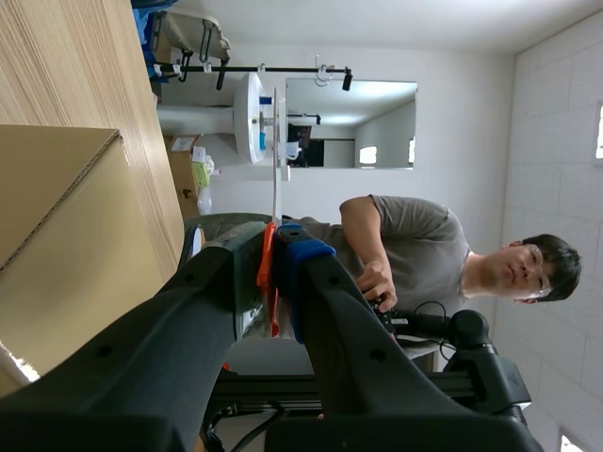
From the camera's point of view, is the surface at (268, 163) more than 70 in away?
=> Yes
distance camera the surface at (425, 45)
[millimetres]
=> 2271 mm
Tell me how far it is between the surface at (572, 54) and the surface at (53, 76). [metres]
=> 2.407 m
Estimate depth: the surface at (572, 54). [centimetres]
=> 190.9 cm
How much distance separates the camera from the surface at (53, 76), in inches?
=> 10.9 in
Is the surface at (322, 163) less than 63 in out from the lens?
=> No
